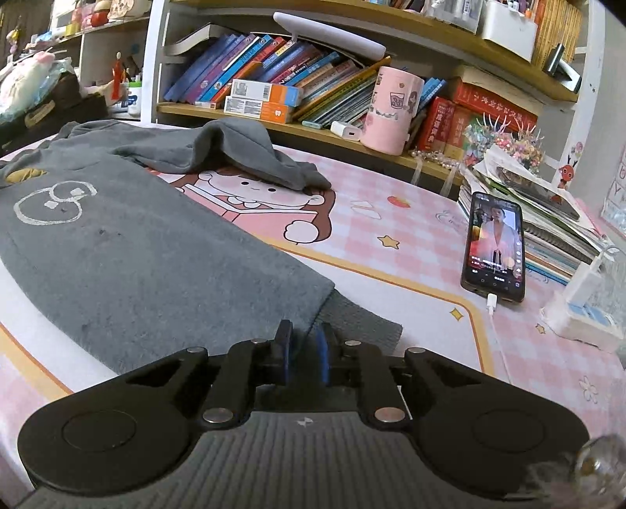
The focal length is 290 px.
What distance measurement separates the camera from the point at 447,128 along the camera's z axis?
52.1 cm

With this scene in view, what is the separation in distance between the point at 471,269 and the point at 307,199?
0.20 m

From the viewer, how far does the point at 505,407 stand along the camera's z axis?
0.05 metres

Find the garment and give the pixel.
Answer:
(137, 255)

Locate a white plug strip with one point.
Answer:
(583, 313)

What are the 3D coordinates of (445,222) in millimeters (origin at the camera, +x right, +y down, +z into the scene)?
(202, -56, 381)

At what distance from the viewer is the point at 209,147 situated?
0.33 m

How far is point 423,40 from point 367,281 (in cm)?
54.0

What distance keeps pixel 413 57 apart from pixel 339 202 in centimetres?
43.7

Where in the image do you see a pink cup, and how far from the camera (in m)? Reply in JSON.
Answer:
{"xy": [391, 109], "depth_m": 0.432}

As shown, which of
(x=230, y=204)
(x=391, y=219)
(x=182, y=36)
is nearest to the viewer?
(x=230, y=204)

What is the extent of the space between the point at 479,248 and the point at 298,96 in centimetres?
43.1

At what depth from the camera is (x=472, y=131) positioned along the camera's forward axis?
46.2cm

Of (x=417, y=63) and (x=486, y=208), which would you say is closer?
(x=486, y=208)

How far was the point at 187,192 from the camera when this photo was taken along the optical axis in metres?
0.30

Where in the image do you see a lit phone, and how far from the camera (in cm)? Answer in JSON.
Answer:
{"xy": [493, 246], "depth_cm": 26.6}

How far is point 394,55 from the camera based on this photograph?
1.618 feet

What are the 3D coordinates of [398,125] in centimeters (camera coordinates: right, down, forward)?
(16.4, -23.5, 44.7)

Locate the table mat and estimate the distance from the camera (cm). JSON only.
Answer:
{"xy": [411, 234], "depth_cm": 32.1}

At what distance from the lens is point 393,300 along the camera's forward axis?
219mm

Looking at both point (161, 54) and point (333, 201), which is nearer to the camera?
point (333, 201)

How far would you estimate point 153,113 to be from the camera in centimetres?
55.2
